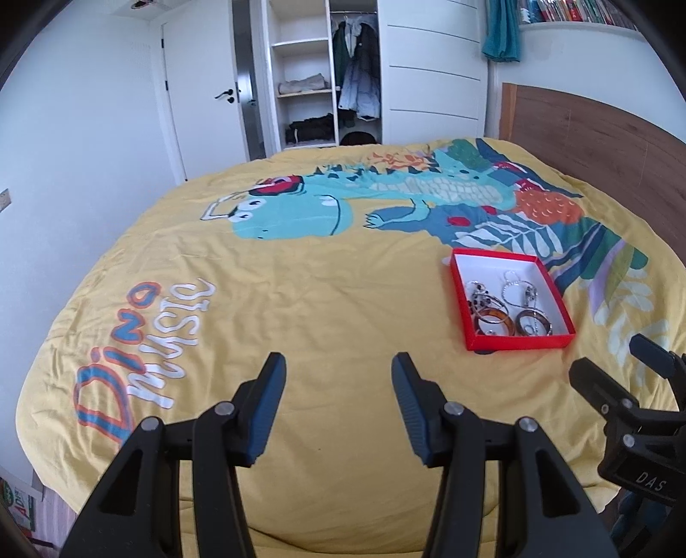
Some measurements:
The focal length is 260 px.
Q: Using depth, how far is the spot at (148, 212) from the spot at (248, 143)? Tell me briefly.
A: Straight line: 108.8 centimetres.
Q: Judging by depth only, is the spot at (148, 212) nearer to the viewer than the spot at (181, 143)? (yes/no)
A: yes
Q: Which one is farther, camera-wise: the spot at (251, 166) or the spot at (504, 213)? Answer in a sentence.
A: My answer is the spot at (251, 166).
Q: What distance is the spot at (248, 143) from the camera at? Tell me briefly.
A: Looks like 167.2 centimetres.
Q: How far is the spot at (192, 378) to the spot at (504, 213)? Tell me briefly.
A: About 83.0 centimetres, straight-line.
